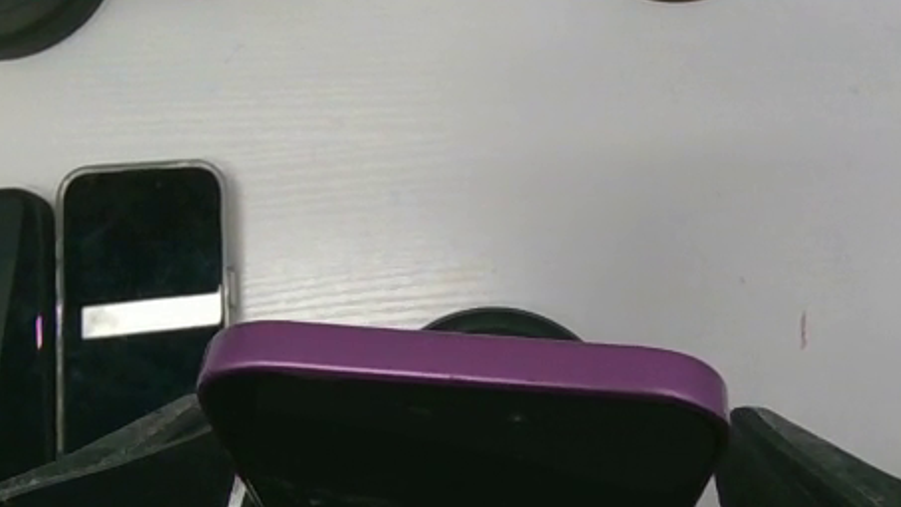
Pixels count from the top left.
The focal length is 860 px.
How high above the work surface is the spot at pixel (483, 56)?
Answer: 0.0 inches.
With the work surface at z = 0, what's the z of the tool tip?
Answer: 9.0 inches.
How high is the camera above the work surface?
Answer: 14.9 inches.
